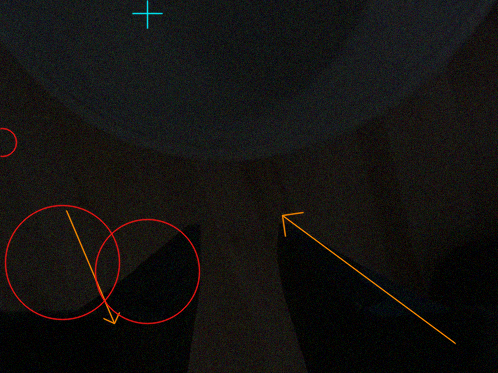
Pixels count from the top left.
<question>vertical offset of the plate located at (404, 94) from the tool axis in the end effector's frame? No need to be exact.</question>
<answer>0.04 metres up</answer>
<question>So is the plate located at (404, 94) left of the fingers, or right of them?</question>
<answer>right</answer>
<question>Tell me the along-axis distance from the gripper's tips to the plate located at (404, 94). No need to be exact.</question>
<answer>0.13 metres</answer>
